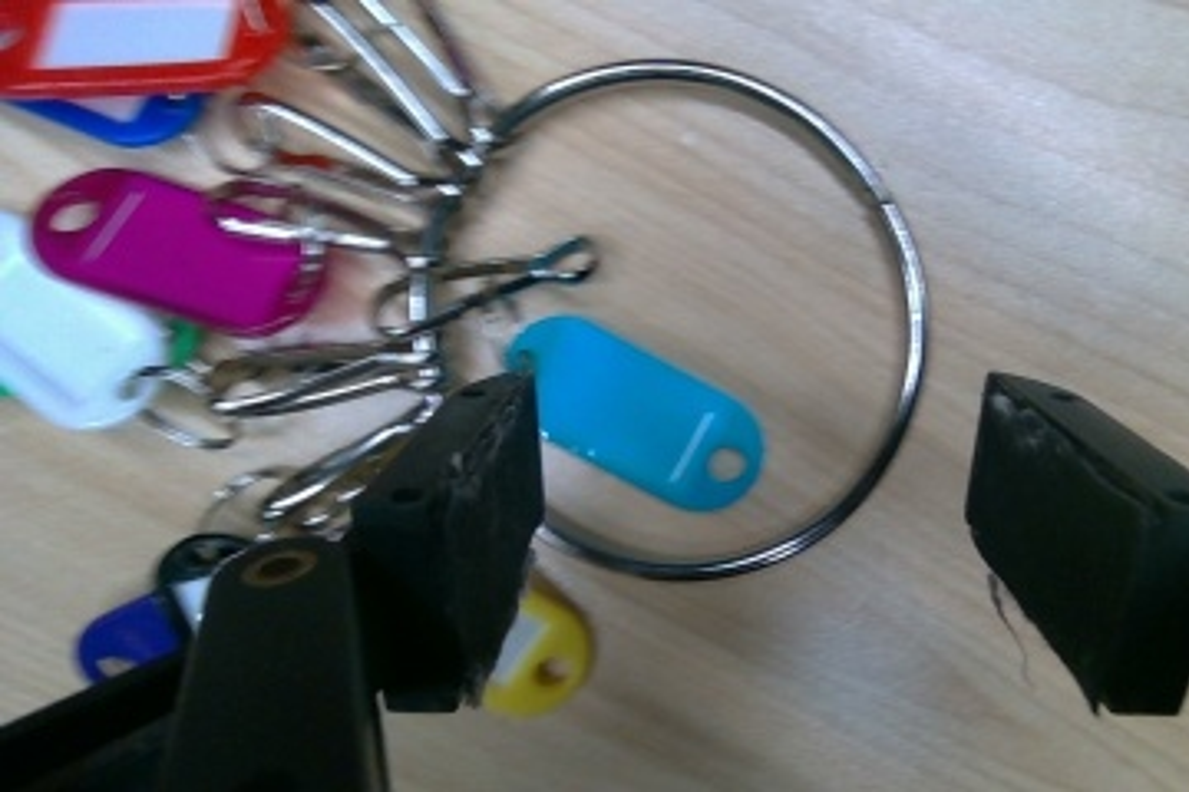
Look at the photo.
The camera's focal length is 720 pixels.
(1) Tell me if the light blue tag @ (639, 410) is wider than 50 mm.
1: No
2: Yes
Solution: 1
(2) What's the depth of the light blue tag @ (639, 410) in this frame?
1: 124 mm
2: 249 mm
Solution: 1
